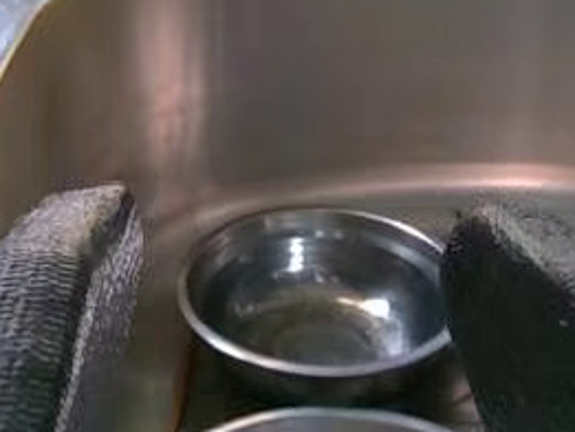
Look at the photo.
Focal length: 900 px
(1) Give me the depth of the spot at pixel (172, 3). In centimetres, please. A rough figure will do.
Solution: 53
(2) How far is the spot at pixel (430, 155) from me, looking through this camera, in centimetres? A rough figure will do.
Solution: 62
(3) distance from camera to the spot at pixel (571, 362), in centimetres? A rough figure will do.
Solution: 7
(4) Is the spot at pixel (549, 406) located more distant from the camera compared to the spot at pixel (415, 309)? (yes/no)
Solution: no
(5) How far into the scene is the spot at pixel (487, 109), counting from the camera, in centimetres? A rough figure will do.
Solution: 61
